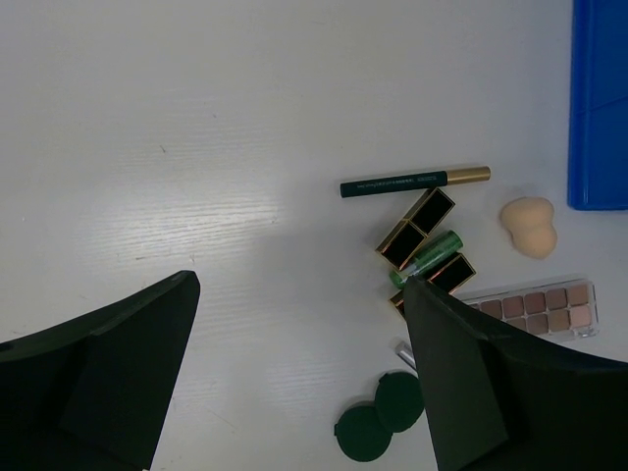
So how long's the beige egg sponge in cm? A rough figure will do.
5 cm

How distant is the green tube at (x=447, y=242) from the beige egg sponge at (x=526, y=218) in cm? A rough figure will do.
7 cm

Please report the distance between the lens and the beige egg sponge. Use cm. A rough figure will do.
32 cm

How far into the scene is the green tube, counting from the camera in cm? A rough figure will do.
33 cm

